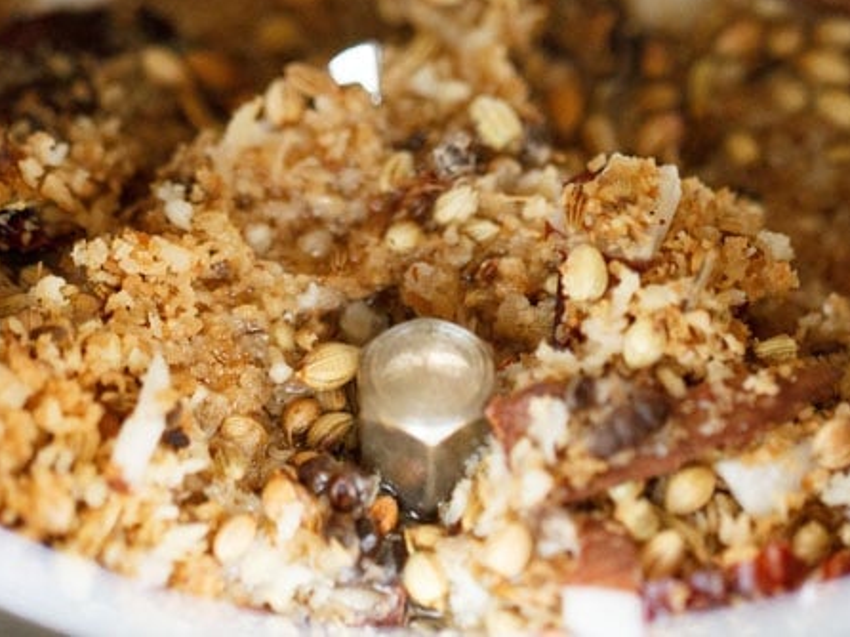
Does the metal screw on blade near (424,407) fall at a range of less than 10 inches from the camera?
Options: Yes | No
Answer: Yes
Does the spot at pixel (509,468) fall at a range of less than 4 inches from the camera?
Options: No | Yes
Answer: No
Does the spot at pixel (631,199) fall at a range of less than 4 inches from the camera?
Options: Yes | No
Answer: No
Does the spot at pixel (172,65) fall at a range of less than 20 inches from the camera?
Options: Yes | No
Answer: Yes
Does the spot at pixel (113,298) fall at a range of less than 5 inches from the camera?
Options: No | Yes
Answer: No
